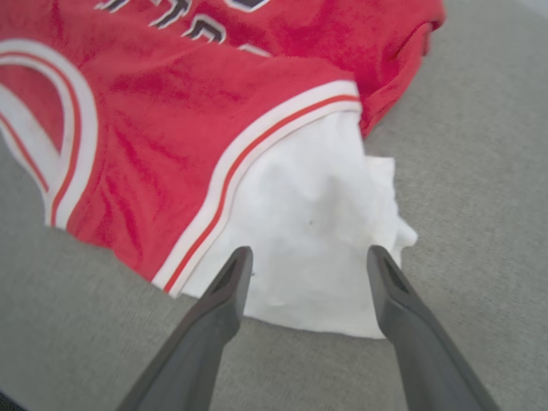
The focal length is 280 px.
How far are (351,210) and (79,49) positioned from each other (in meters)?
0.195

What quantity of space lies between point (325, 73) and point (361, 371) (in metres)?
0.163

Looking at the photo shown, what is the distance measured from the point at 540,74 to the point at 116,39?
0.318m

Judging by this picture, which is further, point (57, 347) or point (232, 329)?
point (57, 347)

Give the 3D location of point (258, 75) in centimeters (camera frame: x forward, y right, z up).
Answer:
(15.3, -0.8, 7.0)

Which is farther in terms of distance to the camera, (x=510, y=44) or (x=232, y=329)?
(x=510, y=44)

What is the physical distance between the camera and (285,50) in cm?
17.6

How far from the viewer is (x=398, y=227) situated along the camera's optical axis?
139 millimetres

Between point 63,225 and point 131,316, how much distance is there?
6.6cm

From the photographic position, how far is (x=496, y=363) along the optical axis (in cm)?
14.8

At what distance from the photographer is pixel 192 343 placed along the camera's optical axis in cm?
7.0

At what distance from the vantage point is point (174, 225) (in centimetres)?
16.3

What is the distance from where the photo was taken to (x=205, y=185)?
0.523 feet

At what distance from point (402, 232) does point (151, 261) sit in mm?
137

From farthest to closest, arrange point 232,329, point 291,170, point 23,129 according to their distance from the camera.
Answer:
point 23,129 → point 291,170 → point 232,329

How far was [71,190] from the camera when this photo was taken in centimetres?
17.3

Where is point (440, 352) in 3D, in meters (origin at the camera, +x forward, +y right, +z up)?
(0.062, 0.039, -0.034)

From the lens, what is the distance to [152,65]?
6.54 inches

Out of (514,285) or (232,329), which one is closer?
(232,329)

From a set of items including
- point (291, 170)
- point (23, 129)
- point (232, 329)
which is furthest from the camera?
point (23, 129)

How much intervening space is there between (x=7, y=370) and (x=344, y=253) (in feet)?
0.652

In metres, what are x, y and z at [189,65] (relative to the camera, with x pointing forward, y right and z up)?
(0.161, -0.047, 0.078)

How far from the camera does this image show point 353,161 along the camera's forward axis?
0.132 meters
